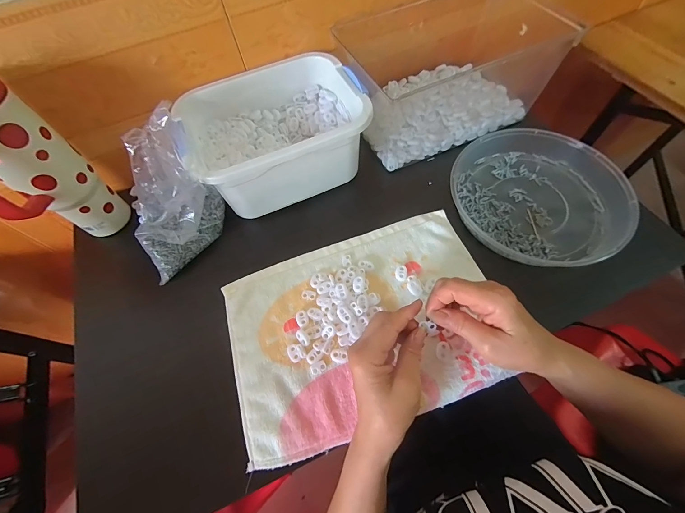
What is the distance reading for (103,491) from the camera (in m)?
0.340

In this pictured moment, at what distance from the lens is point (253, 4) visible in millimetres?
398

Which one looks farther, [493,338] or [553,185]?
[553,185]

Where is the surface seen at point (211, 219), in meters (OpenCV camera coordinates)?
(-0.196, -0.056, 0.449)

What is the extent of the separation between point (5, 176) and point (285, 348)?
1.264 ft

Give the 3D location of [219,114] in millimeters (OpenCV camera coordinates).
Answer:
(-191, -221, 468)

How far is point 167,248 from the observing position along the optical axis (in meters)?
0.424

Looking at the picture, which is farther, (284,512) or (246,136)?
(284,512)

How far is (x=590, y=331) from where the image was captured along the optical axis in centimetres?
64.4

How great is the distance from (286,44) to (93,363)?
527 mm

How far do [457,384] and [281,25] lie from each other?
0.532 m

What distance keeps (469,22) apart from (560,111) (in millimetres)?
737

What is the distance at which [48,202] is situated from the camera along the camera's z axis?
388mm

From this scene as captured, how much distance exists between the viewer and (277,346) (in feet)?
1.230

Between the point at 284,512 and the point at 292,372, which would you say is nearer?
the point at 292,372

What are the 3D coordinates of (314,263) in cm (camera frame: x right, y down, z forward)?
(-4.0, 1.0, 42.5)

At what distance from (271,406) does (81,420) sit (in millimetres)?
229

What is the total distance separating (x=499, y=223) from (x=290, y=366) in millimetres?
349

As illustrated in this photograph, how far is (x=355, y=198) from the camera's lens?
0.517m

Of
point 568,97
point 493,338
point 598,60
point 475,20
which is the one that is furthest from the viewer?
point 568,97

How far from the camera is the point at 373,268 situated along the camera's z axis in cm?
41.2

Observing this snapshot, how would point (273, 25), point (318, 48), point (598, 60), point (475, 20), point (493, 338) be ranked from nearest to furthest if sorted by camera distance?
1. point (493, 338)
2. point (273, 25)
3. point (318, 48)
4. point (475, 20)
5. point (598, 60)

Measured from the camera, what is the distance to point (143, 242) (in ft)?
1.384
